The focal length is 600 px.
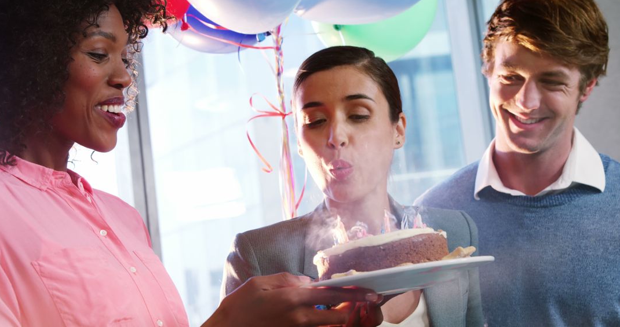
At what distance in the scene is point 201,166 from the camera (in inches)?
185

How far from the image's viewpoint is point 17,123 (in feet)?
4.49

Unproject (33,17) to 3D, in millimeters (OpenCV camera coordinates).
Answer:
(-643, -340, 1408)

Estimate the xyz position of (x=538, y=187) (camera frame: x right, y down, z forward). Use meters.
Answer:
(0.85, 0.09, 2.25)

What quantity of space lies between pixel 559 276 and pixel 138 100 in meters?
2.97

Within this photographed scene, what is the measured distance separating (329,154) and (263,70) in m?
3.03

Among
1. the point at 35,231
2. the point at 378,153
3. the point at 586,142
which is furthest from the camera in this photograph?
the point at 586,142

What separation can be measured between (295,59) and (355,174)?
9.22 feet

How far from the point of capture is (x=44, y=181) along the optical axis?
1362mm

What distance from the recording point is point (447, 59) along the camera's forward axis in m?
4.84

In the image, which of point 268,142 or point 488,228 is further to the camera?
point 268,142

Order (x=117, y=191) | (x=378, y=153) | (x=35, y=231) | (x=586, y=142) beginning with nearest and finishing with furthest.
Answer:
(x=35, y=231) < (x=378, y=153) < (x=586, y=142) < (x=117, y=191)

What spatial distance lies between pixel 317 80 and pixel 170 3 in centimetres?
75

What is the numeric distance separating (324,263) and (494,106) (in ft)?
3.58

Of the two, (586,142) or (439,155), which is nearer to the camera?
(586,142)

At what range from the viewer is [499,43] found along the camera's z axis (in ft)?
7.50

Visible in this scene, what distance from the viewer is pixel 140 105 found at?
13.5 ft

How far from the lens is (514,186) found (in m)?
2.28

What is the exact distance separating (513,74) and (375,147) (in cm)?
68

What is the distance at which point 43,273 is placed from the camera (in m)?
1.20

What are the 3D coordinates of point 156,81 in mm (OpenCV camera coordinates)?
(-1188, -636, 4668)

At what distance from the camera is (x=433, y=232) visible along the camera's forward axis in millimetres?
1558

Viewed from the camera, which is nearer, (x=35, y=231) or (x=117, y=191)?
(x=35, y=231)
